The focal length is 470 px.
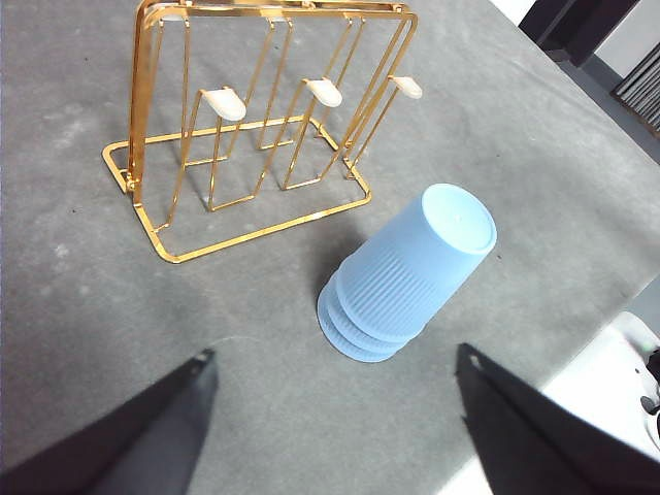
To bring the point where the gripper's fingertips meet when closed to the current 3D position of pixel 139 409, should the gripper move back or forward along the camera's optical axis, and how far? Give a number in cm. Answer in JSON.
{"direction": "back", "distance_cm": 3.3}

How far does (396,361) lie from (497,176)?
33.5cm

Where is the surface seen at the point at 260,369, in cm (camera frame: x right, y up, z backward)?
(-5.8, -9.1, -35.0)

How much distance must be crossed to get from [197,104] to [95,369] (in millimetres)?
184

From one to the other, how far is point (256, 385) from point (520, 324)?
28.4cm

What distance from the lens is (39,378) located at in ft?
0.958

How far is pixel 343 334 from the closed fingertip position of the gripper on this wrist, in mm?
246

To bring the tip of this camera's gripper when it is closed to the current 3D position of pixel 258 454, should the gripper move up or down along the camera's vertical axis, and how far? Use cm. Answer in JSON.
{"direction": "down", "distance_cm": 10.9}

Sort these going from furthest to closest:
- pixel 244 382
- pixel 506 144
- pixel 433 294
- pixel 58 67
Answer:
pixel 506 144
pixel 58 67
pixel 244 382
pixel 433 294

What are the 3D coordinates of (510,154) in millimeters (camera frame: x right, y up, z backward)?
(246, 134, -668)

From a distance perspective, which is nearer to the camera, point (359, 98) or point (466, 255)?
point (466, 255)

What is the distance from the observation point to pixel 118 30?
1.630ft

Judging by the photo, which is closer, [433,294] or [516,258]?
[433,294]

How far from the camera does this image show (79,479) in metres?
0.070

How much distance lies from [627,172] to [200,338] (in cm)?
74.7

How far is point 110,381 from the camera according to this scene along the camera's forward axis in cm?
30.7

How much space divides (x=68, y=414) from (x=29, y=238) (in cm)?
13.2

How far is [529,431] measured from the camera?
3.26 inches

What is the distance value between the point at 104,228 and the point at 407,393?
275 mm

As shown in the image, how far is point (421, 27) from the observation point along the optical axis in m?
0.787

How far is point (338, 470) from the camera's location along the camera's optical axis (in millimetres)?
331

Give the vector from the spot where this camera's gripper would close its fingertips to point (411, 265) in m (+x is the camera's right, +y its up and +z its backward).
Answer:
(0.047, 0.018, -0.178)

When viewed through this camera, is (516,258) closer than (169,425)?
No

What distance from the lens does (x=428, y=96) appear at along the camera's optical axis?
26.42 inches

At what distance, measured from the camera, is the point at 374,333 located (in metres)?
0.348

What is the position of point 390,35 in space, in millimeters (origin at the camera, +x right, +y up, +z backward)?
(82, 330, -729)

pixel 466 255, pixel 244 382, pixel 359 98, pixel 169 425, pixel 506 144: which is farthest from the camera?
pixel 506 144
